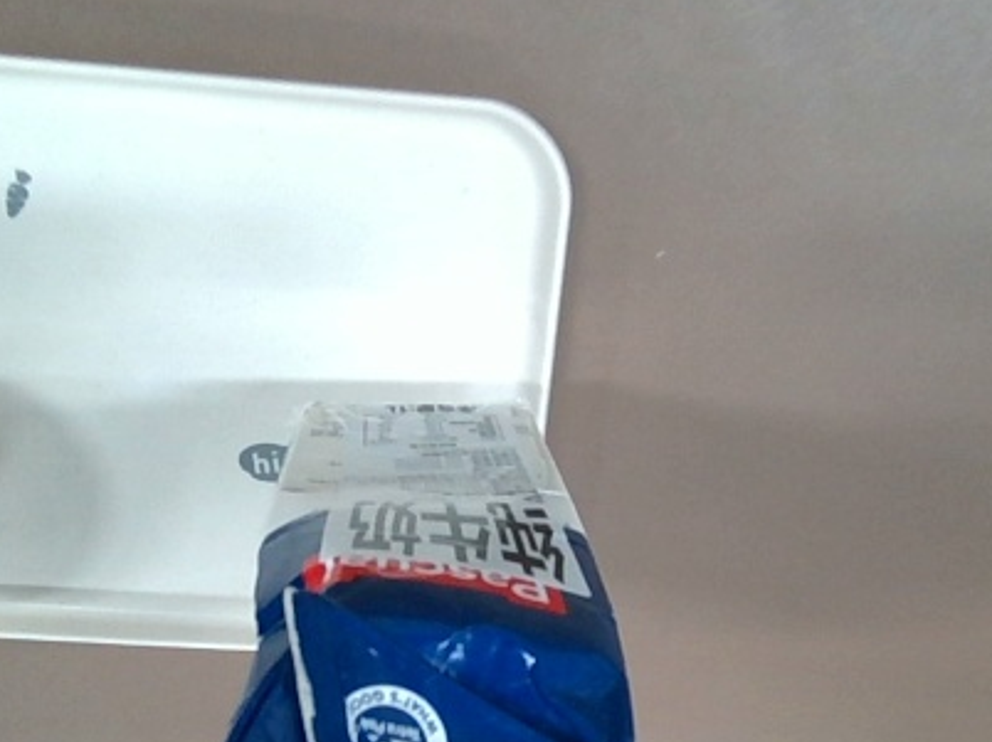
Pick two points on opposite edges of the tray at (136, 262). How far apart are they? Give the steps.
True span ≈ 22.1 cm
Opposite edges: (89, 638), (142, 71)
Span in the image = √((142 - 89)² + (638 - 71)²) = 569 px
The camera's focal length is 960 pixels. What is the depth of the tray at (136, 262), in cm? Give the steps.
Distance from the camera = focal length · true span / span in the image = 960 · 22.1 / 569 = 37.3 cm
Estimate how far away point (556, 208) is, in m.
0.343
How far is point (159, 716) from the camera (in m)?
0.417
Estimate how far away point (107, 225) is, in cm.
33.8
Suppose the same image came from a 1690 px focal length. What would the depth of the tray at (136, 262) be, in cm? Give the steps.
Distance from the camera = focal length · true span / span in the image = 1690 · 22.1 / 569 = 65.6 cm
